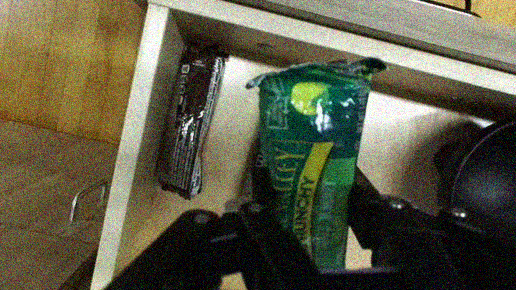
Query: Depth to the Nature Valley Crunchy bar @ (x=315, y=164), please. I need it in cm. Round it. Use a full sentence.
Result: The Nature Valley Crunchy bar @ (x=315, y=164) is at a depth of 15 centimetres.
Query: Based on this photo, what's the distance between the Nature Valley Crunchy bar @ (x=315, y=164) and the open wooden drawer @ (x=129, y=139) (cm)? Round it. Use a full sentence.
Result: The open wooden drawer @ (x=129, y=139) lies at a distance from the Nature Valley Crunchy bar @ (x=315, y=164) of about 13 centimetres.
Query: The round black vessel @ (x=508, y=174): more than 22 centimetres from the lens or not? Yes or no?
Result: yes
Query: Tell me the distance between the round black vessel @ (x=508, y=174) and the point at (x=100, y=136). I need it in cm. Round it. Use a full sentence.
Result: As the crow flies, the round black vessel @ (x=508, y=174) to the point at (x=100, y=136) is 96 centimetres.
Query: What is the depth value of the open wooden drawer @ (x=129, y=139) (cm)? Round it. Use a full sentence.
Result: Relative to the camera, the open wooden drawer @ (x=129, y=139) sits at a depth of 23 centimetres.
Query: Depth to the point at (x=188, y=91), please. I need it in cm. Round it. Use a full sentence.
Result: The point at (x=188, y=91) sits 29 centimetres from the camera.
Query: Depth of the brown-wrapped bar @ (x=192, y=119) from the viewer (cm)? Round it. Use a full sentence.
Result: The picture puts the brown-wrapped bar @ (x=192, y=119) at a depth of 29 centimetres.
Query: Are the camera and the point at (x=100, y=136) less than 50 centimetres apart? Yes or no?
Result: no
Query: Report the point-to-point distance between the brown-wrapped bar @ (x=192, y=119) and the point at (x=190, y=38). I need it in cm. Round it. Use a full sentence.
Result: The Euclidean distance from the brown-wrapped bar @ (x=192, y=119) to the point at (x=190, y=38) measures 7 centimetres.
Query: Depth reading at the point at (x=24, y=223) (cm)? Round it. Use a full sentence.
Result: The camera sees the point at (x=24, y=223) at a depth of 37 centimetres.
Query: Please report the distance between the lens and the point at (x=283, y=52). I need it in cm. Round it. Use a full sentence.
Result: Looking through the camera, the point at (x=283, y=52) is about 28 centimetres away.
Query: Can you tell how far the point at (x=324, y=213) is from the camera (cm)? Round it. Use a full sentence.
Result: The distance between the lens and the point at (x=324, y=213) is 15 centimetres.
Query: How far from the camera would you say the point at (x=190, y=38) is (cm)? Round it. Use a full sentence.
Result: The z-distance from the camera to the point at (x=190, y=38) is 29 centimetres.
